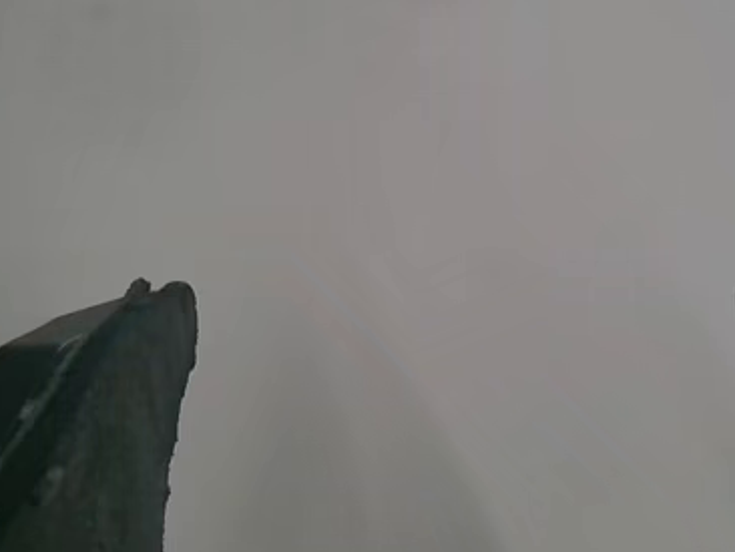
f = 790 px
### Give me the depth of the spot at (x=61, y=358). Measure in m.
around 0.072 meters

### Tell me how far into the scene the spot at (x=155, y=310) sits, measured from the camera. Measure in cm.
around 8.9 centimeters

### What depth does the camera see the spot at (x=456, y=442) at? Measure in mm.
around 134 millimeters

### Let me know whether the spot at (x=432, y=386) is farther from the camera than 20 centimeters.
no

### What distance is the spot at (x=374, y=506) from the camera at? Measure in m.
around 0.123 meters

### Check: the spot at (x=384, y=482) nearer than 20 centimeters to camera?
yes

